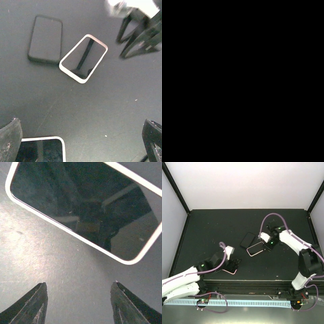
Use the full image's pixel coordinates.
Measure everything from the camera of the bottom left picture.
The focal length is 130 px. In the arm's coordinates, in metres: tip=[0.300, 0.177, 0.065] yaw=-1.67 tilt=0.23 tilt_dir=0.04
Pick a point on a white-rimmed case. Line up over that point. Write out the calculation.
White-rimmed case: at (90, 209)
Spot straight below the gripper: (80, 262)
Offset right in the picture ~ 0.009 m
Offset up in the picture ~ 0.057 m
Picture right, in the arm's axes = (cos(yaw), sin(yaw)) = (cos(-1.67), sin(-1.67)) = (-0.099, -0.995)
Picture up, in the arm's axes = (-sin(yaw), cos(yaw)) = (0.995, -0.099)
Move = offset right * picture right + offset up * picture up = 0.009 * (-0.099, -0.995) + 0.057 * (0.995, -0.099) = (0.056, -0.015) m
Goal = tip + move = (0.300, 0.177) + (0.056, -0.015) = (0.356, 0.162) m
Distance to move = sqrt(0.056**2 + (-0.015)**2) = 0.058 m
Already lined up (within 0.02 m)? 0.058 >= 0.02, so no
